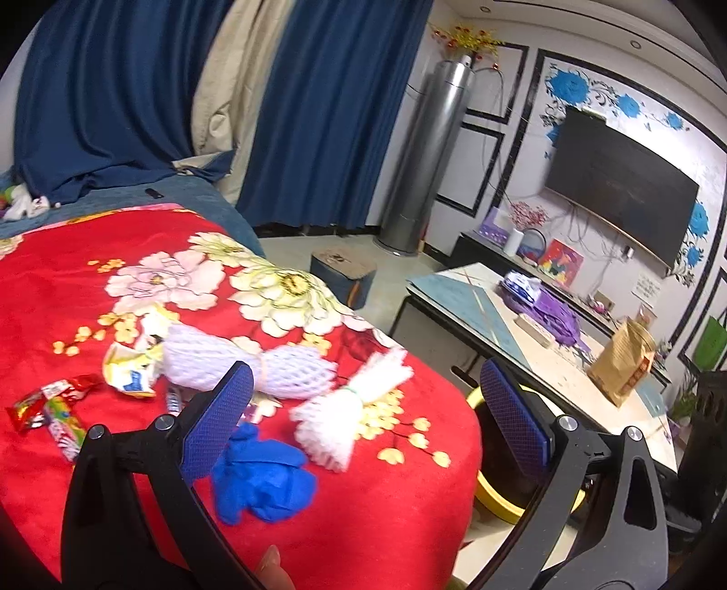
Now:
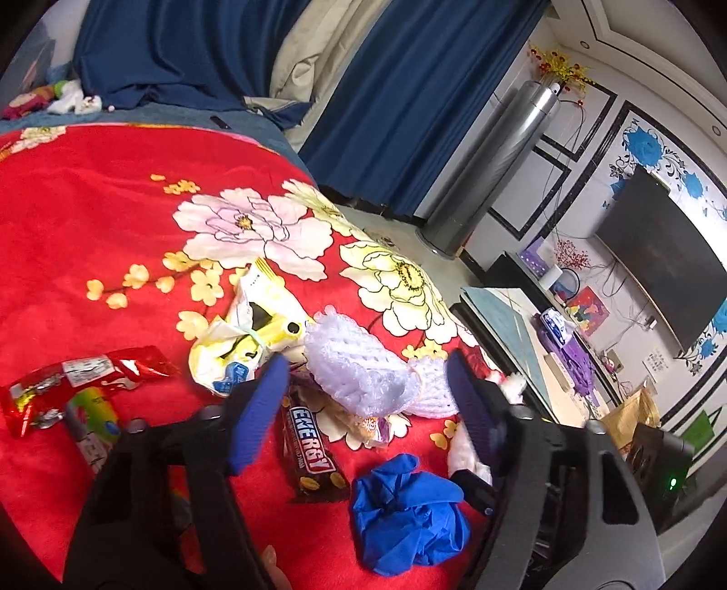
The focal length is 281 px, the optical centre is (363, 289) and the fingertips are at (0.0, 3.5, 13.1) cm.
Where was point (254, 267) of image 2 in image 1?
[153, 310]
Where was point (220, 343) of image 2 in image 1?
[125, 361]
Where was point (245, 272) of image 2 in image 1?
[148, 315]
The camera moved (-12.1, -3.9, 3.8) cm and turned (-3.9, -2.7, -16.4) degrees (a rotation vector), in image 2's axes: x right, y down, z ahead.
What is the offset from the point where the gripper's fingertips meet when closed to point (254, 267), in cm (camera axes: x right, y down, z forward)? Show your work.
Match in image 1: (153, 310)
Lens distortion: too large to triangulate
Depth by eye ≈ 20.5 cm
Right of the camera ≈ -8.4 cm
Down from the camera ≈ -1.6 cm
From the fingertips = (right, down, depth) − fingertips = (-8.4, -1.6, 20.5) − (0.0, 3.5, 13.1) = (-8.4, -5.1, 7.4) cm
If I closed now, would that point be between the fingertips? no
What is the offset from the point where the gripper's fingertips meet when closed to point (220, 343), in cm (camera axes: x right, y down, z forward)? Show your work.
Match in image 1: (125, 361)
Lens distortion: too large to triangulate
Depth by eye ≈ 13.9 cm
Right of the camera ≈ -7.9 cm
Down from the camera ≈ 3.0 cm
From the fingertips = (right, down, depth) − fingertips = (-7.9, 3.0, 13.9) − (0.0, 3.5, 13.1) = (-7.9, -0.5, 0.8) cm
If I closed now, would that point be between the fingertips? no
